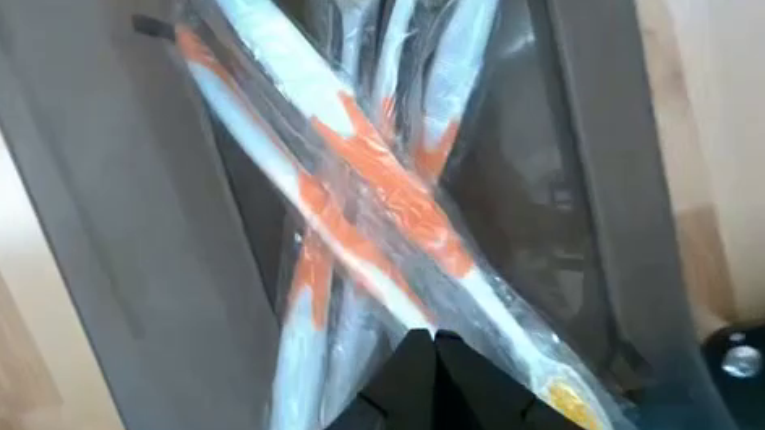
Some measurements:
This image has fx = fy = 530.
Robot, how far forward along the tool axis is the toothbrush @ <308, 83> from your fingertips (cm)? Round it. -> 6
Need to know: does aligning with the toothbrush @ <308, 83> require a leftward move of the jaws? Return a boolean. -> True
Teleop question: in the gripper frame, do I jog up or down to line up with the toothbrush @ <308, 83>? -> up
